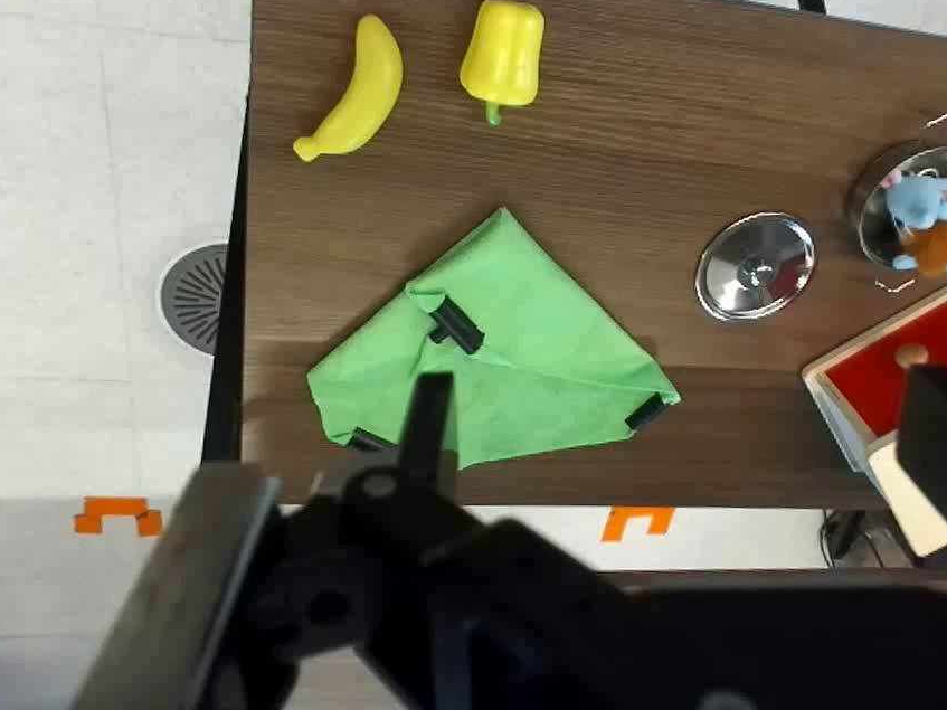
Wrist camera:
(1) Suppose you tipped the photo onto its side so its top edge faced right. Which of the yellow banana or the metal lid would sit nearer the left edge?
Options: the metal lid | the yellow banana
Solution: the metal lid
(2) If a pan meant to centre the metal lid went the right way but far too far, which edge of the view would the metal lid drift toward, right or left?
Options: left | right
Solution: left
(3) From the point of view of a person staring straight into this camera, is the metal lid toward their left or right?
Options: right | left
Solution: left
